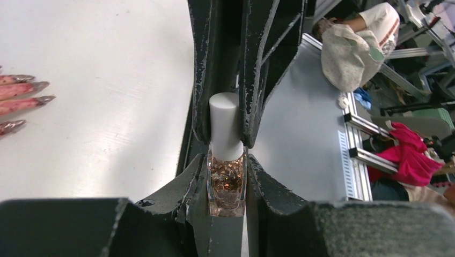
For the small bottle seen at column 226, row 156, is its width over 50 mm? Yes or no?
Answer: No.
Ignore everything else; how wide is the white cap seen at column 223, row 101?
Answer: 13 mm.
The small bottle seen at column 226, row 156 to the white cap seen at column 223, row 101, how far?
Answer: 28 mm.
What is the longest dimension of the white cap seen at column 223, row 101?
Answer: 33 mm.
